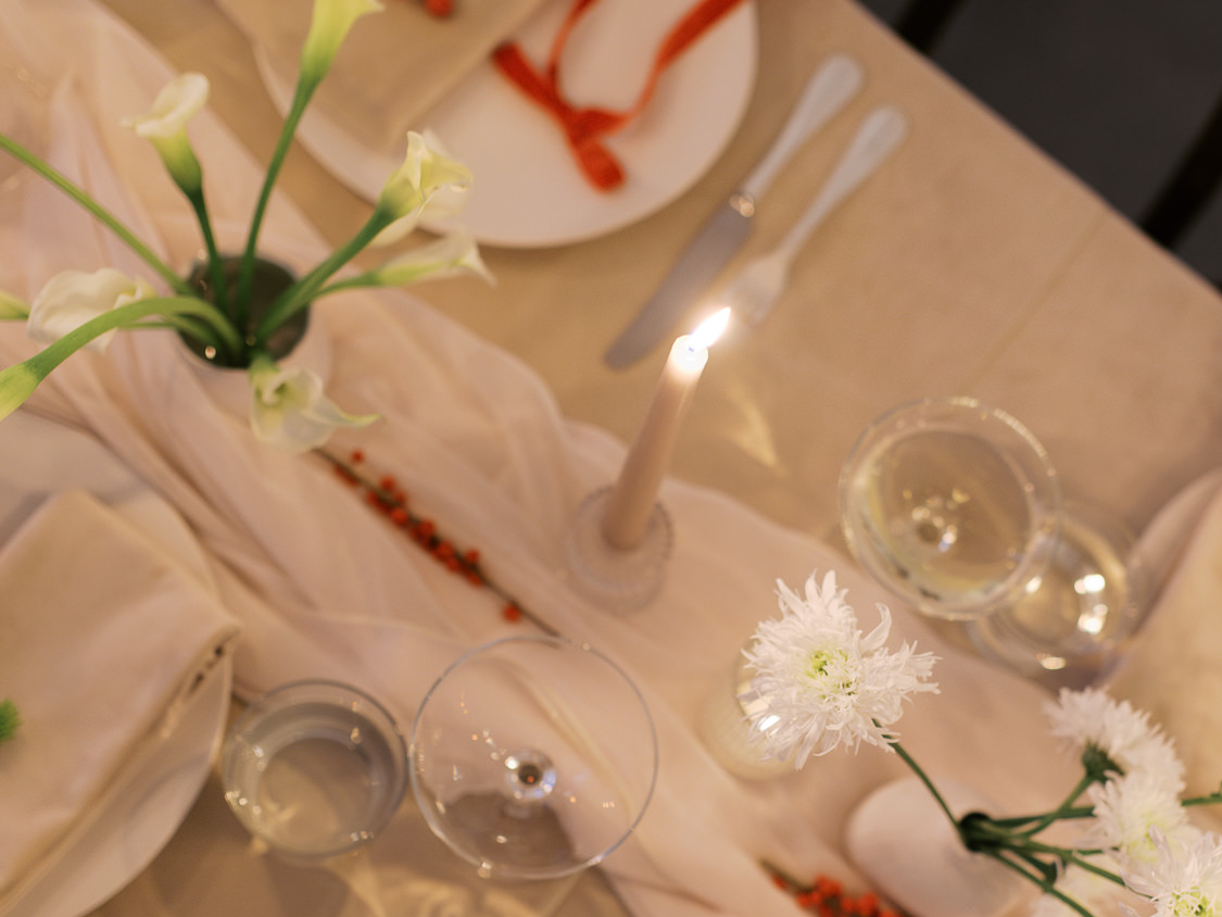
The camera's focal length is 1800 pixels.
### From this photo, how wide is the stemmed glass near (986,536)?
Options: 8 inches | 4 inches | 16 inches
4 inches

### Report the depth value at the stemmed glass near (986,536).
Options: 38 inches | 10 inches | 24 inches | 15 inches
38 inches

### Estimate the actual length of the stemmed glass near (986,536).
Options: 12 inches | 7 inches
7 inches

